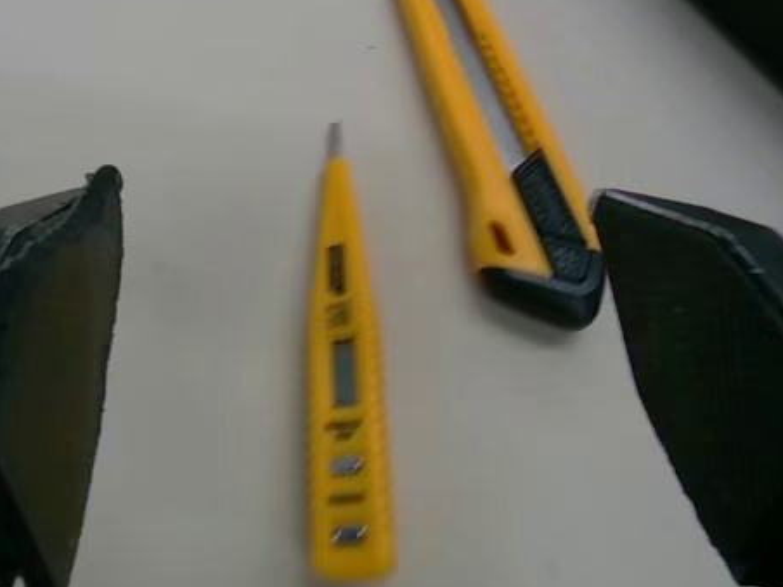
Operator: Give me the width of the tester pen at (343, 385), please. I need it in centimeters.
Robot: 1.8 cm.
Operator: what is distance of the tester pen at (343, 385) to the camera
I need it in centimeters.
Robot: 16.6 cm.
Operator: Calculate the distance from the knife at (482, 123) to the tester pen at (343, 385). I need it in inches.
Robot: 3.8 in.
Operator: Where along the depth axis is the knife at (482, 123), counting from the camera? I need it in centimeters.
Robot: 21.0 cm.
